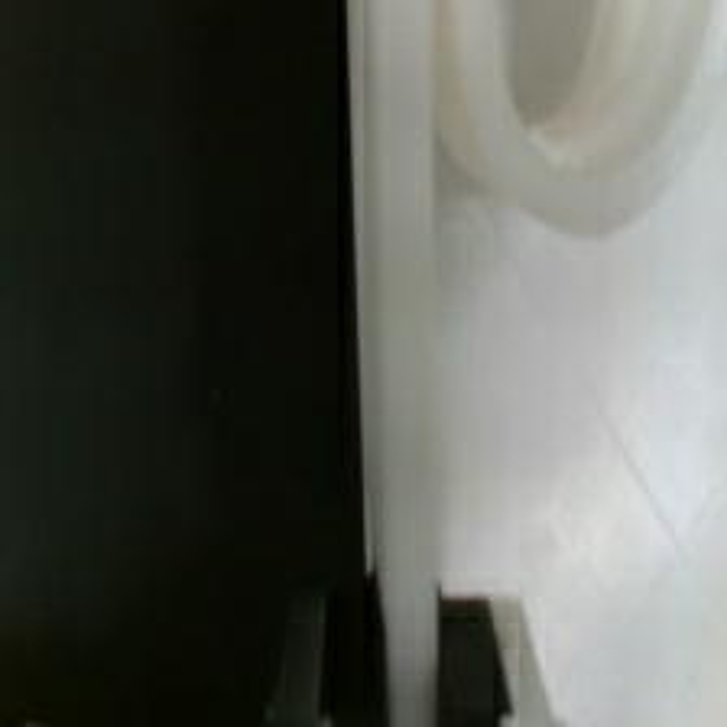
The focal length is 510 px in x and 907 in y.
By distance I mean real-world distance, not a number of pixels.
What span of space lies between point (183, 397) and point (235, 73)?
41 millimetres

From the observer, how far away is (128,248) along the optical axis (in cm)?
10.9

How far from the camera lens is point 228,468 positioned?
11.4 centimetres

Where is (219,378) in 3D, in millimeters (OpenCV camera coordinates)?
(-33, 3, 113)

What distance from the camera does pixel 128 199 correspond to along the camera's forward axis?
0.354ft

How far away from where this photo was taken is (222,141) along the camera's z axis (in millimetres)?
107

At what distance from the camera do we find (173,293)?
0.111 metres

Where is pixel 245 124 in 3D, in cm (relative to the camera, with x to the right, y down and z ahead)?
(-2.6, -2.7, 10.7)

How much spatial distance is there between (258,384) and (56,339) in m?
0.044

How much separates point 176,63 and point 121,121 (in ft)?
0.044

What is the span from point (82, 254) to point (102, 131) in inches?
0.61

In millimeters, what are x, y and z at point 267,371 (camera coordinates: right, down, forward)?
(-22, 2, 111)

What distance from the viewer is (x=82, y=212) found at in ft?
0.354

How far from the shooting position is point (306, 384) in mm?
112

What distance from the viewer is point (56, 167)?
0.107 metres

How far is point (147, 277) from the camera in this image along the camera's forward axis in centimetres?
11.0

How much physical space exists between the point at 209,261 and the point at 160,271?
0.034ft

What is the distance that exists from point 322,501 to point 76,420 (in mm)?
55
